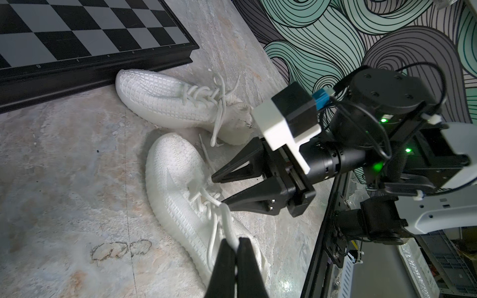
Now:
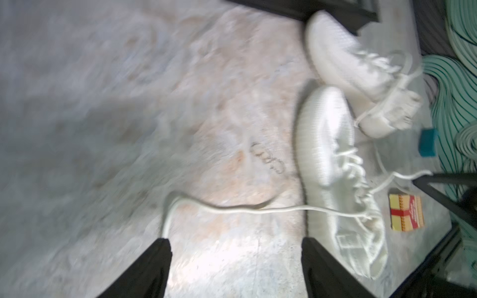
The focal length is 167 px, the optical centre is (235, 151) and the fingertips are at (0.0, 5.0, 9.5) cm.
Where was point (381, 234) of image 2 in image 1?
[255, 250]
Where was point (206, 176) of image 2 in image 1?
out of view
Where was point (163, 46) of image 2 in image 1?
out of view
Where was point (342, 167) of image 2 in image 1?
[200, 210]
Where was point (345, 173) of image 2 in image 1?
[205, 213]
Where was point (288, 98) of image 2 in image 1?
[127, 169]
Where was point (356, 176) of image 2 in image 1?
[213, 214]
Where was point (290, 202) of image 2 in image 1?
[173, 270]
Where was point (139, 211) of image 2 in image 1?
out of view
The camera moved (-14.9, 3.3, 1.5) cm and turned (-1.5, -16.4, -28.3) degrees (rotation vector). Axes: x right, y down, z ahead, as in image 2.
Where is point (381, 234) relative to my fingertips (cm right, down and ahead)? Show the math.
In image 1: (255, 250)
Lens distortion: small
With the camera's turn undone = (255, 250) rotated by (1.5, 16.4, 28.3) degrees = (252, 257)
Shift in x = 252 - 381 = -129 px
Pixels from centre = 252 - 235 = 17 px
Depth = (focal length * move right - pixels from centre * move ahead) / shift = (167 * (-14.9) - 17 * 1.5) / (-129) = (-2488.3 - 25.5) / (-129) = -2513.8 / (-129) = 19.5 cm
Right of the camera ~ 17.1 cm
Down from the camera ~ 9.0 cm
Offset = (right, down, depth) - fingertips = (17.1, 9.0, 19.5) - (0.0, 5.0, 9.5) = (17.1, 4.0, 10.0) cm
Between the fingers? no
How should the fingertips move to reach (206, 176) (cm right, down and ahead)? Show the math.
In image 1: out of view, so can't triangulate
Estimated depth ~ 17.9 cm
Right of the camera ~ -3.1 cm
Down from the camera ~ 2.5 cm
Offset = (right, down, depth) - fingertips = (-3.1, 2.5, 17.9) - (0.0, 5.0, 9.5) = (-3.1, -2.5, 8.4) cm
Between the fingers? no
